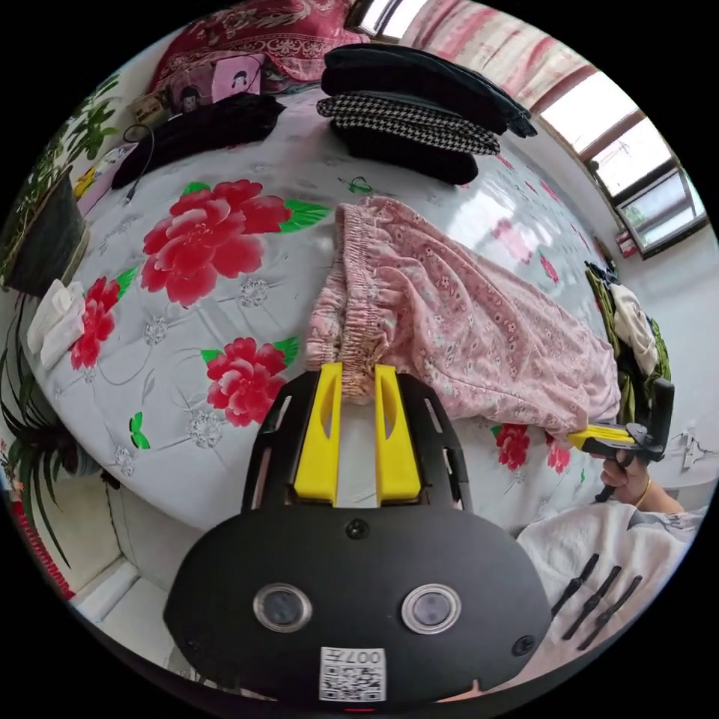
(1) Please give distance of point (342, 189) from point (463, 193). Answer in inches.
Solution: 12.6
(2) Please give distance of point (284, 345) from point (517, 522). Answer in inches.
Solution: 17.5
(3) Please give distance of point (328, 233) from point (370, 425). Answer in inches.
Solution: 9.7
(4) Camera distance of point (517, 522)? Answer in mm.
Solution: 232
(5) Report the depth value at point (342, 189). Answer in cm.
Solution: 27.1
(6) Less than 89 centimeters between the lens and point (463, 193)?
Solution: Yes.
